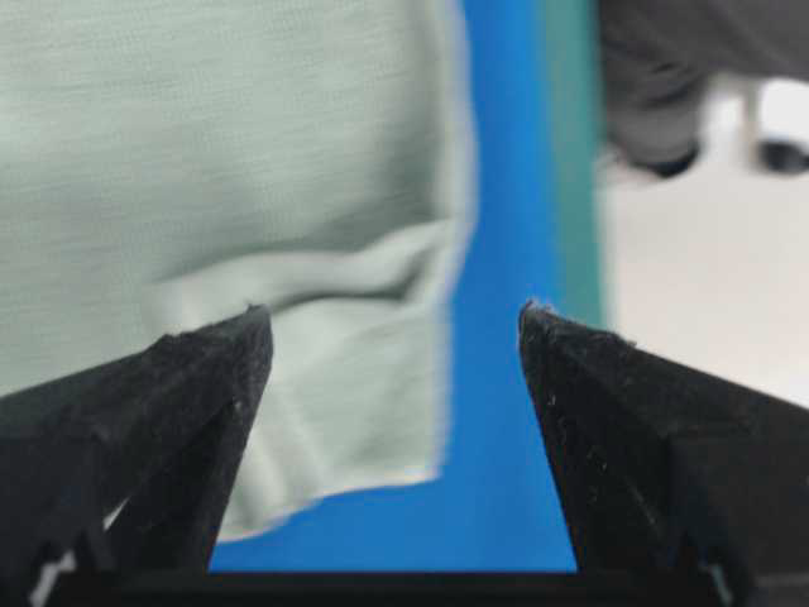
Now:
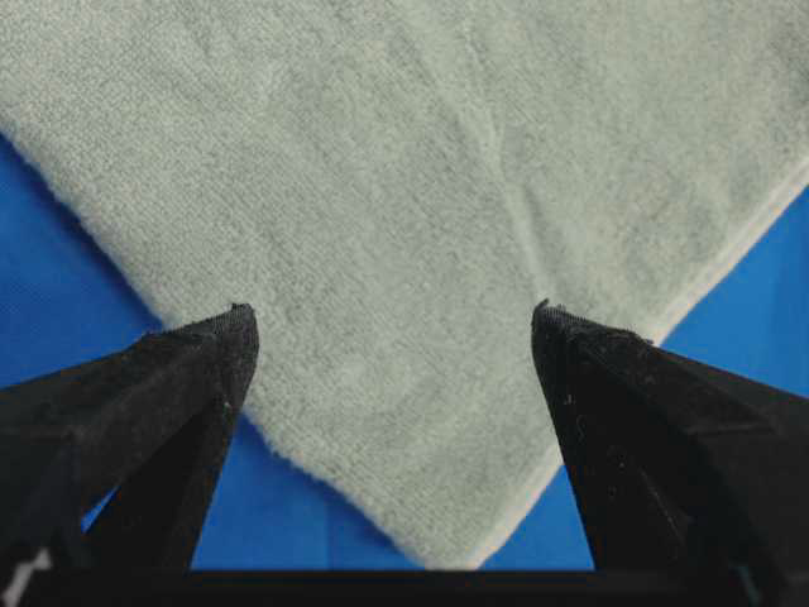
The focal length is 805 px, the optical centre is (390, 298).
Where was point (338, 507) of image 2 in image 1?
out of view
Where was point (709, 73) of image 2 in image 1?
out of view
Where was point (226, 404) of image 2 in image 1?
on the gripper
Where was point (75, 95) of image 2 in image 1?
out of view
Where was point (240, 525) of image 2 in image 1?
out of view
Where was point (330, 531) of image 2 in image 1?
out of view
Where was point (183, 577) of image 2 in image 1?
on the gripper
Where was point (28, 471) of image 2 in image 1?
on the gripper
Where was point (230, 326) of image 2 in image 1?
on the gripper
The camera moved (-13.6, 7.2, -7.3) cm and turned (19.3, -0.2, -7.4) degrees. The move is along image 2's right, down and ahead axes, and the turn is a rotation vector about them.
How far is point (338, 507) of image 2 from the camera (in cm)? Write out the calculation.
In image 1: out of view, so can't triangulate
Depth by eye ≈ 26.2 cm
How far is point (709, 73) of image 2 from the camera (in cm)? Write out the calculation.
In image 1: out of view, so can't triangulate
Depth by eye ≈ 31.3 cm
